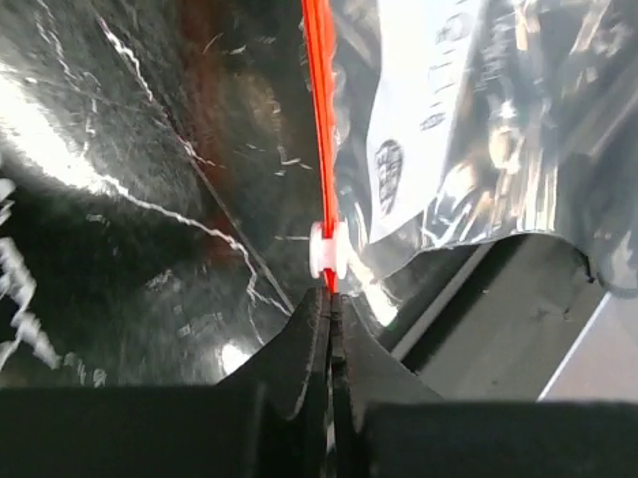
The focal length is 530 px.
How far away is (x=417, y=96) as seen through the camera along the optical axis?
20.6cm

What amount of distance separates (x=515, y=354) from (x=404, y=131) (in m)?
0.173

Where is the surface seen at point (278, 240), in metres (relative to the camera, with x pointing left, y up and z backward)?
(0.014, 0.000, -0.183)

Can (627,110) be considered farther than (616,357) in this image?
No

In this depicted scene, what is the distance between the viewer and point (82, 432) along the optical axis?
1.32 inches

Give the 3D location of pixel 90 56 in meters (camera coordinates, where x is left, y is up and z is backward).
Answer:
(0.056, 0.045, -0.132)

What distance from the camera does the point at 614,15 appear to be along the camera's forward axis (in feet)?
0.961

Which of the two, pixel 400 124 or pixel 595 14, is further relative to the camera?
pixel 595 14

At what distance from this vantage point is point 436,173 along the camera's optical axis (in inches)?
8.86

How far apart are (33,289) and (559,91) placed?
260mm

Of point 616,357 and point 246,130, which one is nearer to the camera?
point 246,130

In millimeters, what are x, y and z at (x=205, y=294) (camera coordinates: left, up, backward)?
(36, -18, -169)

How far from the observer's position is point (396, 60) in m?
0.195

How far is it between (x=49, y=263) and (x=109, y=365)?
3.6 cm

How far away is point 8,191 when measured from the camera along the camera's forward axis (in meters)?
0.128

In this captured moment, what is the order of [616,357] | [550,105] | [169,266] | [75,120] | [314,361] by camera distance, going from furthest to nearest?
[616,357], [550,105], [169,266], [75,120], [314,361]

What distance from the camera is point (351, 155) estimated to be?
190 mm

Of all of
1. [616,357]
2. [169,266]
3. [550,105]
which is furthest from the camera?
[616,357]

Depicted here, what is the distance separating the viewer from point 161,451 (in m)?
0.033

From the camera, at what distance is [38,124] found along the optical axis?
0.422 ft

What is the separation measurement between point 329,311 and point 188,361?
0.218 ft

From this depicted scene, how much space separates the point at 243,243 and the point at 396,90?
0.082 meters

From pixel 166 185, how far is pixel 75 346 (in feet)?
0.166
